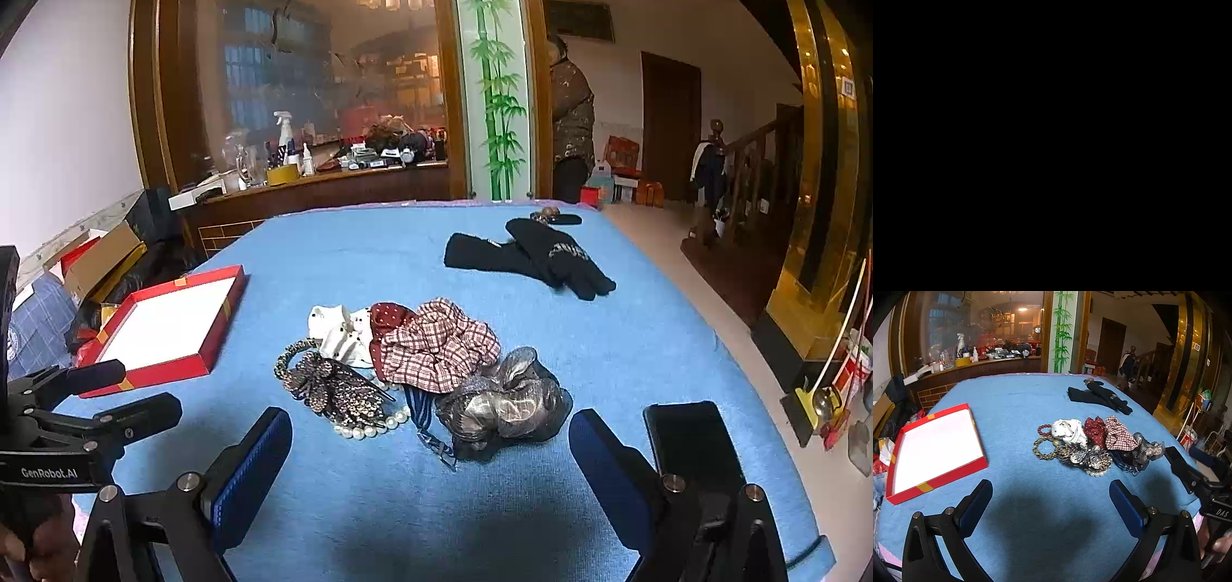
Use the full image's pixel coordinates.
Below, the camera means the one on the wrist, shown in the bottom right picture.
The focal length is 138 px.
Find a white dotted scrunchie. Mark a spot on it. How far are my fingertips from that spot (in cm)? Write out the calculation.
Where the fingertips would meet: pixel (1051, 476), depth ~ 13.1 cm
White dotted scrunchie: pixel (1069, 431), depth ~ 25.8 cm
Forward = object depth - fingertip depth = 25.8 - 13.1 = 12.7 cm
Right of the fingertips ~ 3.4 cm
Down from the fingertips ~ -5.3 cm
Distance = sqrt(forward**2 + right**2 + down**2) = sqrt(12.7**2 + 3.4**2 + (-5.3)**2) = 14.2 cm
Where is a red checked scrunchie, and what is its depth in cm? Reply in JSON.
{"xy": [1118, 435], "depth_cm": 24.6}
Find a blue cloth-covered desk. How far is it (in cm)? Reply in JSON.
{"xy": [1019, 407], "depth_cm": 40.4}
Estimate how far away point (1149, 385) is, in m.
2.257
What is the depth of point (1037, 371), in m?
0.850
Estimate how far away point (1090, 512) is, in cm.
18.5
